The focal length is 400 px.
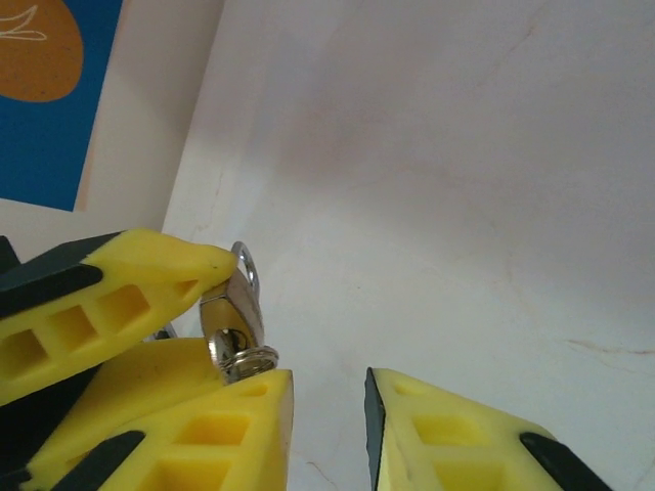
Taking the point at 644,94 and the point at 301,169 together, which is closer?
the point at 644,94

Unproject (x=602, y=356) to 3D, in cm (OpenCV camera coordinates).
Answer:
(10.4, 4.2, 15.0)

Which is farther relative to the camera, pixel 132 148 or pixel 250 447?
pixel 132 148

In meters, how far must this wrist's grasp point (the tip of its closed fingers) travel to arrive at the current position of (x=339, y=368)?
0.177

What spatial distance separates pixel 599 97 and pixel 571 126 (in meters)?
0.014

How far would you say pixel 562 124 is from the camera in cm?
17.7

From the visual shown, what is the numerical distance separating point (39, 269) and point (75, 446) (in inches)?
1.82

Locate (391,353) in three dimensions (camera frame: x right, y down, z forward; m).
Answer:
(0.038, 0.062, 0.232)

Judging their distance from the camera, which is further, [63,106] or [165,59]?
[165,59]

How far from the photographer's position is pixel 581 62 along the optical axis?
17.5 cm

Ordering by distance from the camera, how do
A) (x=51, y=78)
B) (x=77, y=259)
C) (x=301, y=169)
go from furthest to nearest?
1. (x=51, y=78)
2. (x=301, y=169)
3. (x=77, y=259)

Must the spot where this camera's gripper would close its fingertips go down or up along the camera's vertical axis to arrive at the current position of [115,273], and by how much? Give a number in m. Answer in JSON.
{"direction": "up", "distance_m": 0.027}

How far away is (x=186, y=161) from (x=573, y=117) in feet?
1.846

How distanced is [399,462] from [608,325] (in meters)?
0.133

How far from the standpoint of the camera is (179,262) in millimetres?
108

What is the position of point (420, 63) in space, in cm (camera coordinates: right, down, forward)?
(6.0, -11.6, 25.5)

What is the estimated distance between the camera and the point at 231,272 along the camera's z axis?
11.4 centimetres

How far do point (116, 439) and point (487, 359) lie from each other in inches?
6.51

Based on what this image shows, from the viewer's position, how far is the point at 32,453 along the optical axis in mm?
100

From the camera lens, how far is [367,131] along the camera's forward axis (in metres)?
0.285

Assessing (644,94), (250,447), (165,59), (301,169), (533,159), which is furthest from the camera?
(165,59)

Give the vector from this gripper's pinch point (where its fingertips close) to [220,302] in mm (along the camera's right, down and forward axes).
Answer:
(-29, -19, 11)

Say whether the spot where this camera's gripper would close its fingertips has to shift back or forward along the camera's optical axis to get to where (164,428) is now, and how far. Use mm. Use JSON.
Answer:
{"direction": "back", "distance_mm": 29}

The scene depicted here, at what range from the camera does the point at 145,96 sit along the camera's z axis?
64.0 centimetres

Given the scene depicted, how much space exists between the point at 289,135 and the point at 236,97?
16.8 cm

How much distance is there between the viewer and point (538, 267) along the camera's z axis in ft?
0.572

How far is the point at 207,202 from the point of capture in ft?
1.700
